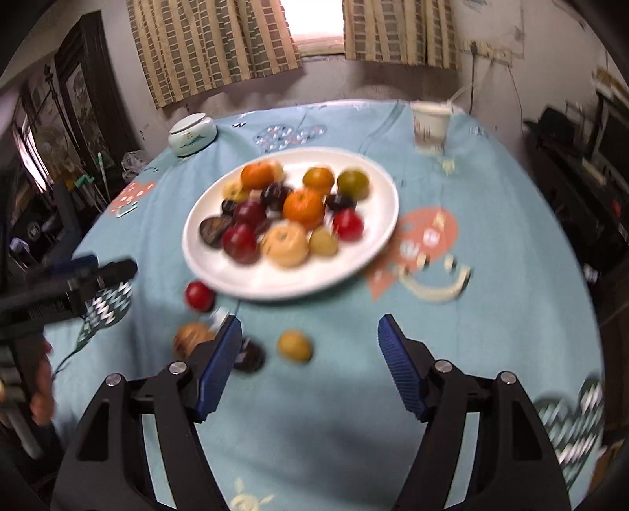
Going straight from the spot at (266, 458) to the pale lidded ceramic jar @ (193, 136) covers 25 in.
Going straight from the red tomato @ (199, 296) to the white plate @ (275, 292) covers 3 in.
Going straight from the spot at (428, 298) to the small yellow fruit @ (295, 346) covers 5 in.
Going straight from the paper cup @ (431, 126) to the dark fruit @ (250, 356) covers 16 in.
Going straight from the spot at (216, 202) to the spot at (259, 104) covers 40 in.
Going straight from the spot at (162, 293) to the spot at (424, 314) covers 11 in.
